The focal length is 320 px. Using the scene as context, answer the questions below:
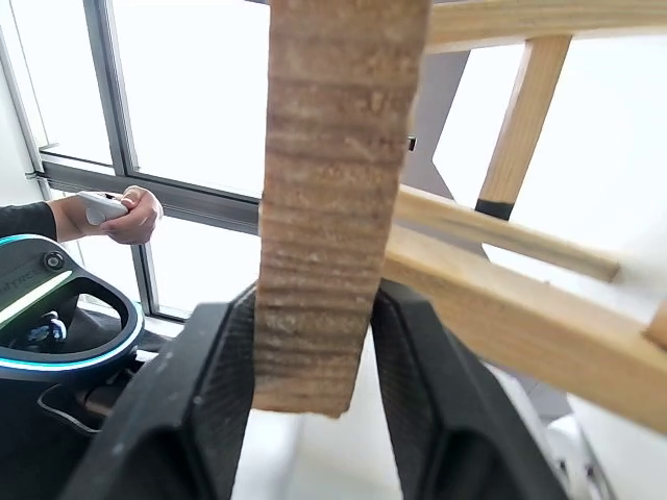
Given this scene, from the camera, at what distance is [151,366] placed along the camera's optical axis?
6.2cm

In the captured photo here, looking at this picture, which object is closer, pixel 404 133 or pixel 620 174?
pixel 404 133

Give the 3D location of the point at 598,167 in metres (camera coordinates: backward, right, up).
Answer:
(-0.280, 0.240, 0.090)

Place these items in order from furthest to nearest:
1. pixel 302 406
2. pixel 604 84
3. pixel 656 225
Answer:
pixel 604 84 → pixel 656 225 → pixel 302 406

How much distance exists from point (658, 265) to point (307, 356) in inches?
10.32

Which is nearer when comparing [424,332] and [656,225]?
[424,332]

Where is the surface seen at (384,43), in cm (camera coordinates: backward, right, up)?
(-6.7, 1.2, 4.8)

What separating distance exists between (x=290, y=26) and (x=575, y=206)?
0.338m

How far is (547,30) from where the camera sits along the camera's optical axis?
17.1cm

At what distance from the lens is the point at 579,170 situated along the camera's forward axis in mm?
303

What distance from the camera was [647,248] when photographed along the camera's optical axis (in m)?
0.222

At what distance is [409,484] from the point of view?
65mm

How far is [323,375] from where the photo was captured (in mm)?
91

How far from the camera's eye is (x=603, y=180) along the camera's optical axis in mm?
273

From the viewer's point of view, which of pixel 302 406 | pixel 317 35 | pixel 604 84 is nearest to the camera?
pixel 317 35

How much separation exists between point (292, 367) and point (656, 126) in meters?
0.318

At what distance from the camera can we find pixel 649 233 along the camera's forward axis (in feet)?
0.729

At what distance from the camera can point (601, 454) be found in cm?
22.6

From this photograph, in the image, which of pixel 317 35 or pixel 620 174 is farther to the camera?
pixel 620 174

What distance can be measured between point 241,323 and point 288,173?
0.038 m

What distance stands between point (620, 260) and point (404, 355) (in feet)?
0.904

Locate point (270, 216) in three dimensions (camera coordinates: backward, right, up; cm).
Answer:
(-7.7, -1.4, 1.3)
